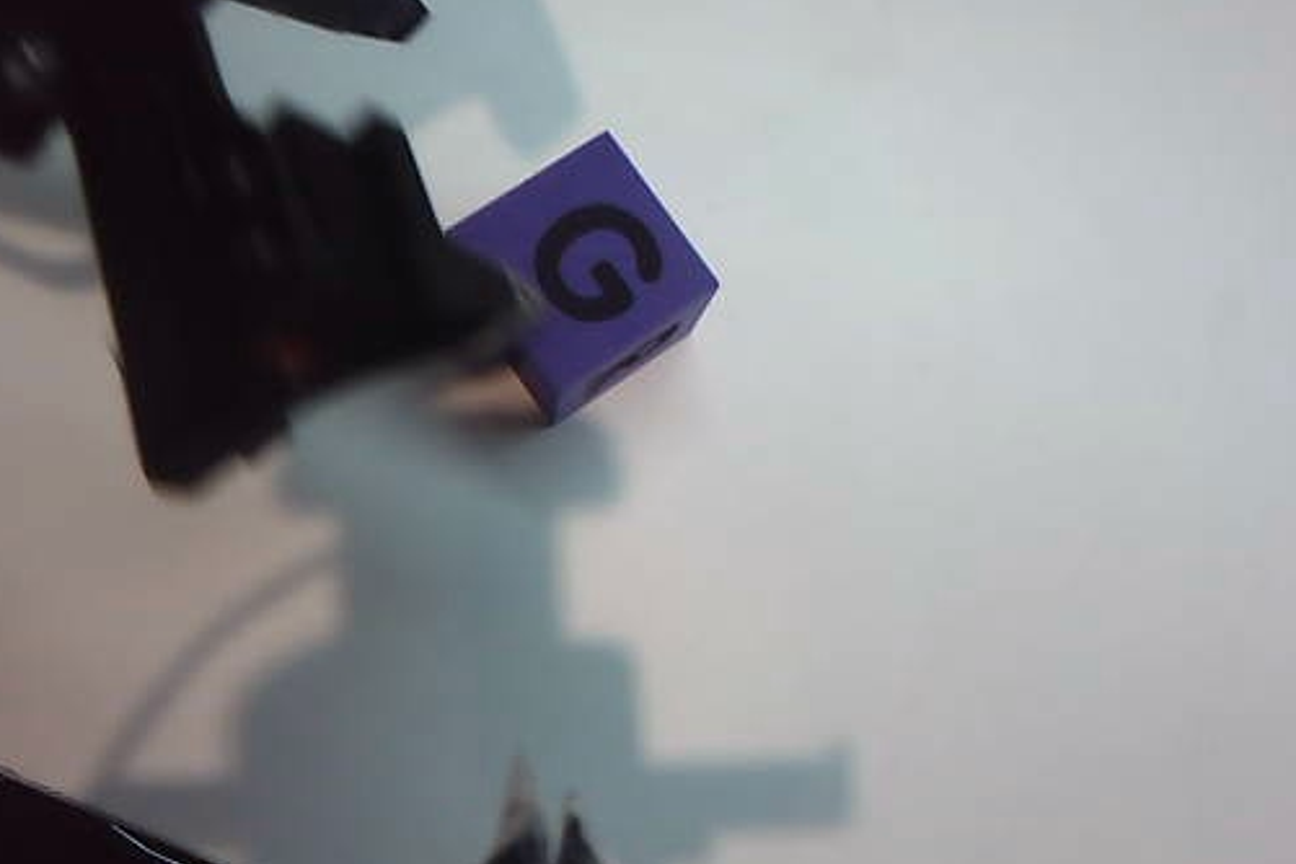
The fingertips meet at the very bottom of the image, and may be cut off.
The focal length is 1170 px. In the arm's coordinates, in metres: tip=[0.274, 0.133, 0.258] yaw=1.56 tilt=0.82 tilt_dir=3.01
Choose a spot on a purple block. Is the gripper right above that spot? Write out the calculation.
Purple block: at (583, 228)
Where the gripper would land: (519, 731)
Error right in the picture ≈ 0.009 m
Error up in the picture ≈ 0.123 m
Picture right, in the arm's axes = (cos(yaw), sin(yaw)) = (cos(1.56), sin(1.56)) = (0.011, 1.000)
Picture up, in the arm's axes = (-sin(yaw), cos(yaw)) = (-1.000, 0.011)
Move = error right * picture right + error up * picture up = 0.009 * (0.011, 1.000) + 0.123 * (-1.000, 0.011) = (-0.123, 0.010) m
Goal = tip + move = (0.274, 0.133) + (-0.123, 0.010) = (0.151, 0.143) m
Distance to move = sqrt((-0.123)^2 + 0.010^2) = 0.123 m
Lined up (within 0.02 m)? 0.123 >= 0.02, so no
